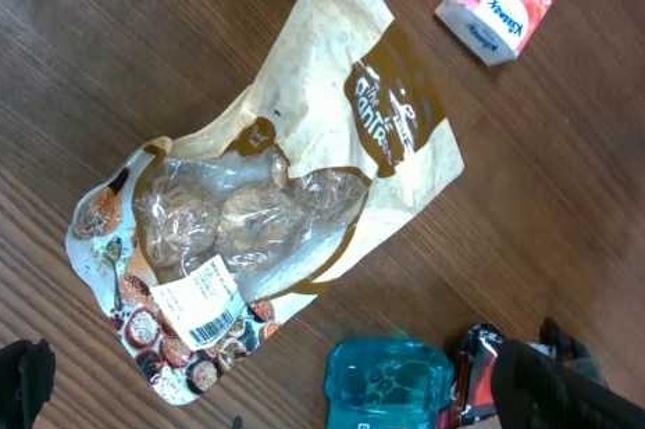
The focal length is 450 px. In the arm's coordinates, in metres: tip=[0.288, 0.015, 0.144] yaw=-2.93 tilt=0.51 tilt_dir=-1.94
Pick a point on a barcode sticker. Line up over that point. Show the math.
Barcode sticker: at (206, 307)
Going straight down, the gripper lands at: (190, 268)
Gap right in the image ≈ 0.009 m
Gap up in the image ≈ -0.021 m
Image right, in the arm's axes = (cos(yaw), sin(yaw)) = (cos(-2.93), sin(-2.93)) = (-0.978, -0.210)
Image up, in the arm's axes = (-sin(yaw), cos(yaw)) = (0.210, -0.978)
Move = gap right × image right + gap up × image up = 0.009 × (-0.978, -0.210) + (-0.021) × (0.210, -0.978) = (-0.013, 0.019) m
Goal = tip + move = (0.288, 0.015) + (-0.013, 0.019) = (0.275, 0.034) m
Distance to move = √((-0.013)² + 0.019²) = 0.023 m
Lined up to begin with (within 0.02 m)? 0.023 ≥ 0.02, so no
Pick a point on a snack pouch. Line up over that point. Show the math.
Snack pouch: at (256, 220)
Going straight down, the gripper lands at: (190, 268)
Gap right in the image ≈ 0.032 m
Gap up in the image ≈ 0.023 m
Image right, in the arm's axes = (cos(yaw), sin(yaw)) = (cos(-2.93), sin(-2.93)) = (-0.978, -0.210)
Image up, in the arm's axes = (-sin(yaw), cos(yaw)) = (0.210, -0.978)
Move = gap right × image right + gap up × image up = 0.032 × (-0.978, -0.210) + 0.023 × (0.210, -0.978) = (-0.026, -0.029) m
Goal = tip + move = (0.288, 0.015) + (-0.026, -0.029) = (0.262, -0.014) m
Distance to move = √((-0.026)² + (-0.029)²) = 0.039 m
Lined up to begin with (within 0.02 m)? 0.039 ≥ 0.02, so no
